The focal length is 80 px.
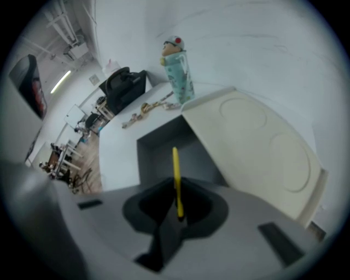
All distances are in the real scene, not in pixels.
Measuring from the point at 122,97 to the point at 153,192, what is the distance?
0.67m

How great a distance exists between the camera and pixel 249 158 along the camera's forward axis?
0.244 ft

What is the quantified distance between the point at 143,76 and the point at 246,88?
0.80m

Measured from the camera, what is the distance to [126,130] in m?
0.34

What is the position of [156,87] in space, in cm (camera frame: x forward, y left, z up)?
(57.7, 15.5, 38.5)

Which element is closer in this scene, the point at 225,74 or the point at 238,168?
the point at 238,168

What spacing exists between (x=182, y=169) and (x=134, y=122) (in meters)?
0.30

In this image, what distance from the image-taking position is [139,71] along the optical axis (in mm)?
725

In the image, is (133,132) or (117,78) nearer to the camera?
(133,132)

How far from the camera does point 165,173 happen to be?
0.541 feet

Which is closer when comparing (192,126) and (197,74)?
(192,126)

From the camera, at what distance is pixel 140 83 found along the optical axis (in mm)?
641

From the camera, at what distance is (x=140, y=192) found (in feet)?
0.21

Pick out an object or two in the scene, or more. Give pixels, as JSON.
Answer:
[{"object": "cream lid", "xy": [257, 143]}]

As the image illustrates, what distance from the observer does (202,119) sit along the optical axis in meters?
0.13

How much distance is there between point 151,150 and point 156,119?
0.458ft

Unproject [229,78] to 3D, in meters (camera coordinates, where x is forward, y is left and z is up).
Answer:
(0.264, -0.225, 0.242)

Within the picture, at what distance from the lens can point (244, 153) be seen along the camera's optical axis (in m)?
0.08
